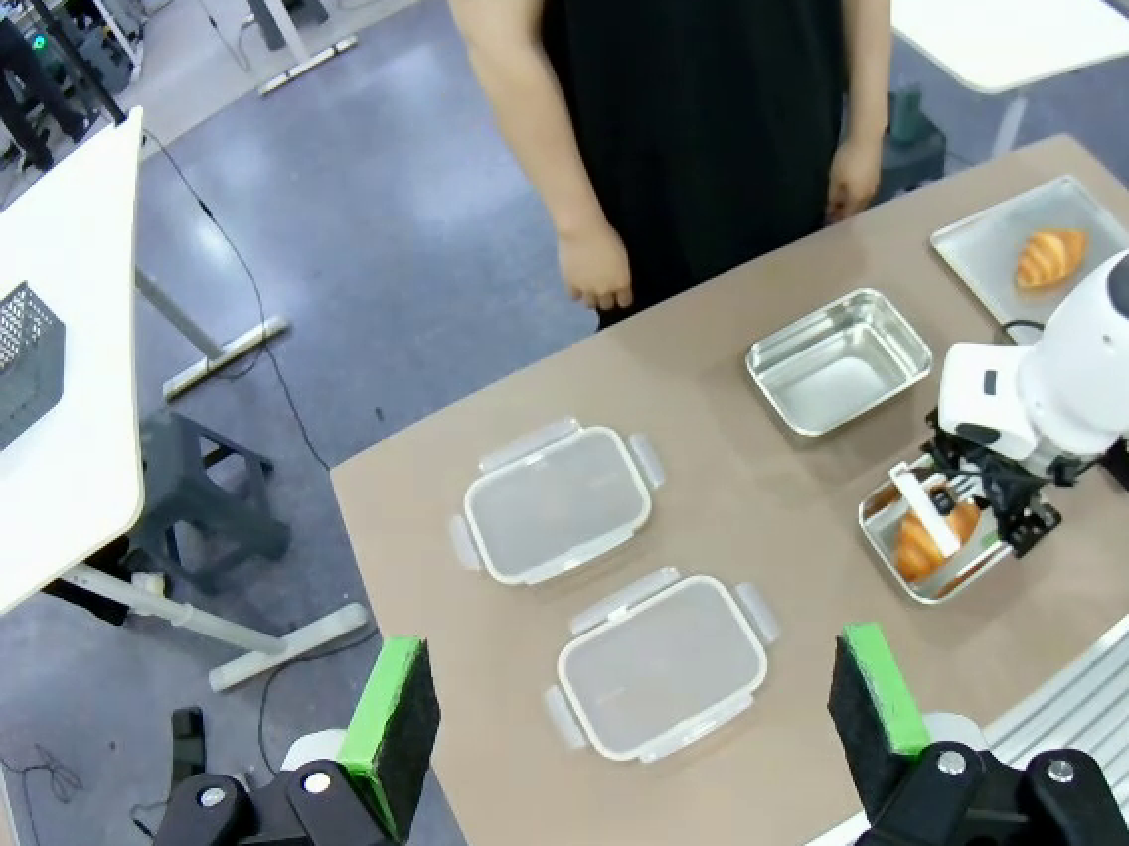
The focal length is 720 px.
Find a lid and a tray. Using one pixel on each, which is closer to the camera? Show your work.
Lid: at (672, 666), depth ≈ 68.3 cm
Tray: at (855, 354), depth ≈ 80.5 cm
Comparison: 68.3 < 80.5
Closer to the camera: lid
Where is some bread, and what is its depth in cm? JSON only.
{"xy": [1054, 255], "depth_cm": 78.3}
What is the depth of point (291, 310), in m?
2.08
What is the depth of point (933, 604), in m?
0.68
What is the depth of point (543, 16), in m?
0.62
